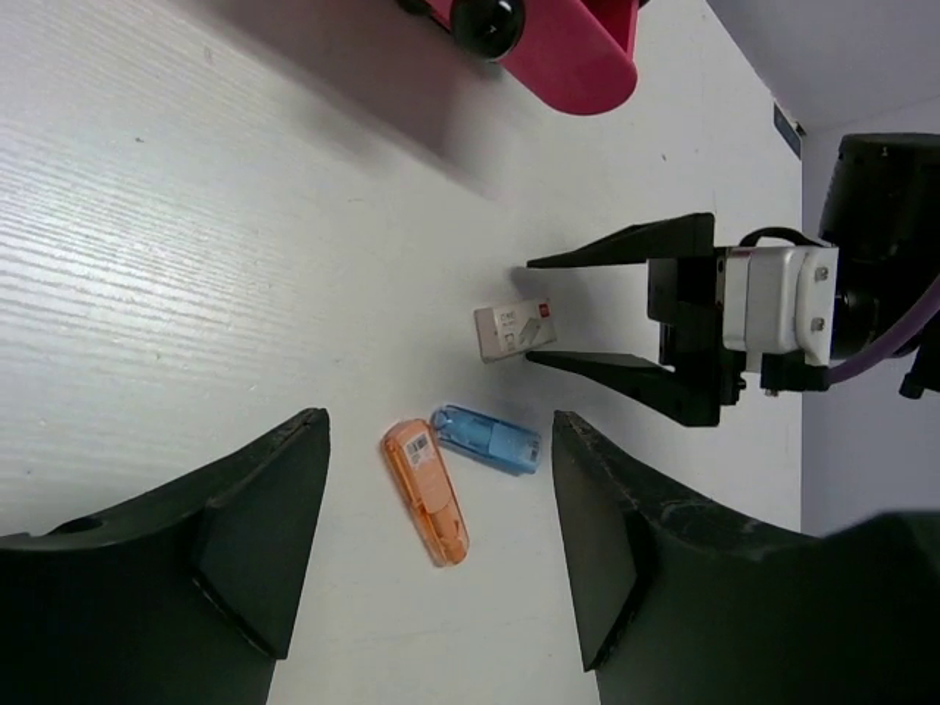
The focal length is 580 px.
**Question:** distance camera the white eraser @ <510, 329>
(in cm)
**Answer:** Maybe 34.6 cm.

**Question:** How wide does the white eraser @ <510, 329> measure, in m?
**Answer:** Maybe 0.029 m.

